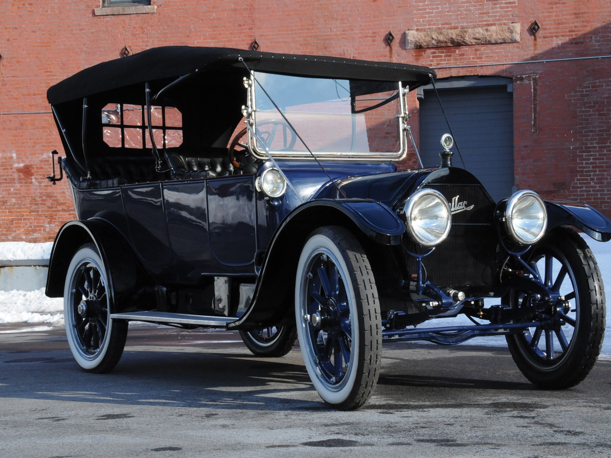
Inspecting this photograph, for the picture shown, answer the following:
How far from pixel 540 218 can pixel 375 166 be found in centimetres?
146

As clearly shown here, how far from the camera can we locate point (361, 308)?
390cm

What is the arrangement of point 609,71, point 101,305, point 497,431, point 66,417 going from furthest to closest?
point 609,71
point 101,305
point 66,417
point 497,431

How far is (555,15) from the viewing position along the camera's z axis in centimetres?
1364

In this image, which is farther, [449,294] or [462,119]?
[462,119]

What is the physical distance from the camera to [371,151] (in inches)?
224

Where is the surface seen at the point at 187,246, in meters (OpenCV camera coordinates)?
(-0.80, 0.12, 5.55)

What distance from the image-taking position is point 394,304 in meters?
4.60

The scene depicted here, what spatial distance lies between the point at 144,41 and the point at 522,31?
6789mm

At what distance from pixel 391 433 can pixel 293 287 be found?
1.33m

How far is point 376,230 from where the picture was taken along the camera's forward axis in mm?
3889

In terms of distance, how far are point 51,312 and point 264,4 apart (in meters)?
6.92

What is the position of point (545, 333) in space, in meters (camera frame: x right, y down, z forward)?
(1.38, 0.60, 4.74)

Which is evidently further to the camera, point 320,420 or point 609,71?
point 609,71

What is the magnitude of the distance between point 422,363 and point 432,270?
1691 millimetres

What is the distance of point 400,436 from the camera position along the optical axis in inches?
139

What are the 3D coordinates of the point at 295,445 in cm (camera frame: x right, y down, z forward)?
(-4, 90, 340)

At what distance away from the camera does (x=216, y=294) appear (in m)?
5.41

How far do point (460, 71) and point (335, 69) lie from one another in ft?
29.6

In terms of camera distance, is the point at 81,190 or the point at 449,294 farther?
the point at 81,190

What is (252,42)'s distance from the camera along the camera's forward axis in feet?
48.6

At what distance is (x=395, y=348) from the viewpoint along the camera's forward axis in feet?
22.6

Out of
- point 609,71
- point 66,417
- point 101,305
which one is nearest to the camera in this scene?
point 66,417
